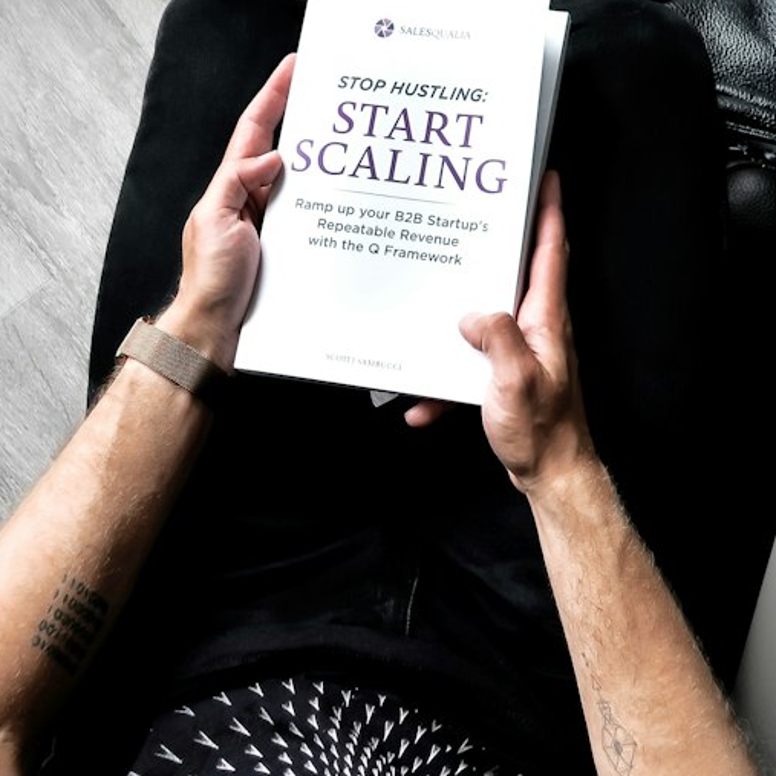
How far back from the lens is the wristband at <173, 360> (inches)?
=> Roughly 39.1 inches.
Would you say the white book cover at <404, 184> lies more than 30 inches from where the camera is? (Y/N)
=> Y
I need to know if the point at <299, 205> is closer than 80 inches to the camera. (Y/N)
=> Y
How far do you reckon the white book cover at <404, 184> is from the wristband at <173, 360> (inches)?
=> Somewhere around 6.8 inches.
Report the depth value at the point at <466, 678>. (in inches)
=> The camera is 37.7 inches from the point at <466, 678>.
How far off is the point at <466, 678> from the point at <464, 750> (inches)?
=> My estimate is 1.6 inches.
